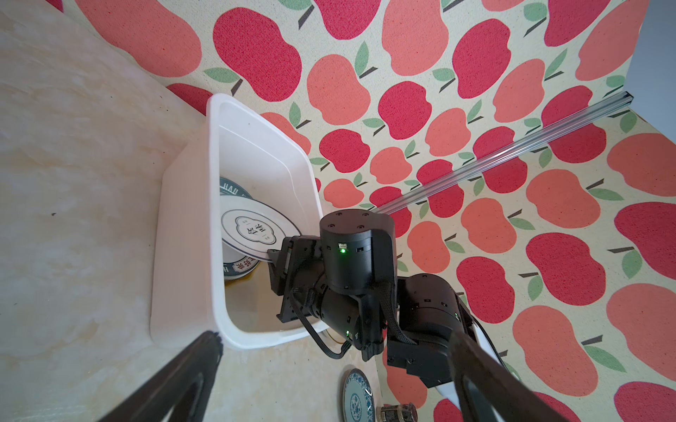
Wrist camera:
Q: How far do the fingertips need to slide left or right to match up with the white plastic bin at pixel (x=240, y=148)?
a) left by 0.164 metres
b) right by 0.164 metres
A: a
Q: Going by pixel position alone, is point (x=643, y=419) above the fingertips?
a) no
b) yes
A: a
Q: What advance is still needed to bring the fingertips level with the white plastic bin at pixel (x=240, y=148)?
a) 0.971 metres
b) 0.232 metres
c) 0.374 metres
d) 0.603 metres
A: c
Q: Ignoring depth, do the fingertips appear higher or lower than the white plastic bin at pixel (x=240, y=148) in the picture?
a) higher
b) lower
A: b
